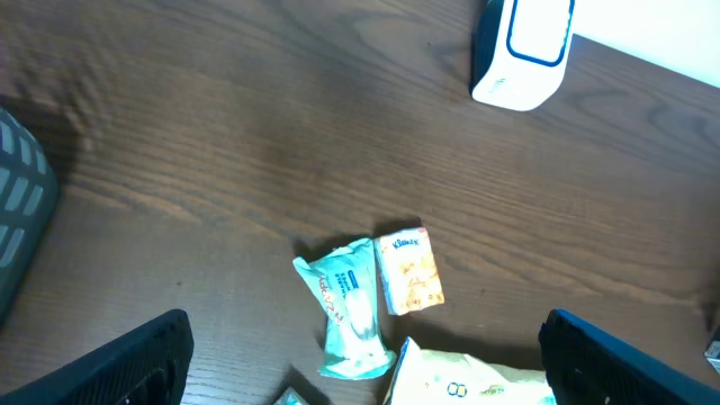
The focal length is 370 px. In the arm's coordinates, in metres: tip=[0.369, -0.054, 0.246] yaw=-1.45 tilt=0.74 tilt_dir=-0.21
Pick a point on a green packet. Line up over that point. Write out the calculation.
Green packet: at (339, 276)
Going straight down, the gripper lands at: (280, 301)
Offset right in the image: about 0.045 m
Offset up in the image: about 0.023 m
Image right, in the arm's axes = (cos(yaw), sin(yaw)) = (cos(-1.45), sin(-1.45)) = (0.121, -0.993)
Image up, in the arm's axes = (-sin(yaw), cos(yaw)) = (0.993, 0.121)
Move = offset right * image right + offset up * image up = 0.045 * (0.121, -0.993) + 0.023 * (0.993, 0.121) = (0.028, -0.042) m
Goal = tip + move = (0.369, -0.054) + (0.028, -0.042) = (0.397, -0.096) m
Distance to move = sqrt(0.028^2 + (-0.042)^2) = 0.050 m
Lined up before moving (within 0.02 m)? 0.050 >= 0.02, so no
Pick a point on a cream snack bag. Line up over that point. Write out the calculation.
Cream snack bag: at (408, 269)
Going straight down, the gripper lands at: (280, 301)
Offset right in the image: about 0.110 m
Offset up in the image: about 0.030 m
Image right, in the arm's axes = (cos(yaw), sin(yaw)) = (cos(-1.45), sin(-1.45)) = (0.121, -0.993)
Image up, in the arm's axes = (-sin(yaw), cos(yaw)) = (0.993, 0.121)
Move = offset right * image right + offset up * image up = 0.110 * (0.121, -0.993) + 0.030 * (0.993, 0.121) = (0.043, -0.106) m
Goal = tip + move = (0.369, -0.054) + (0.043, -0.106) = (0.412, -0.160) m
Distance to move = sqrt(0.043^2 + (-0.106)^2) = 0.114 m
Lined up before moving (within 0.02 m)? 0.114 >= 0.02, so no
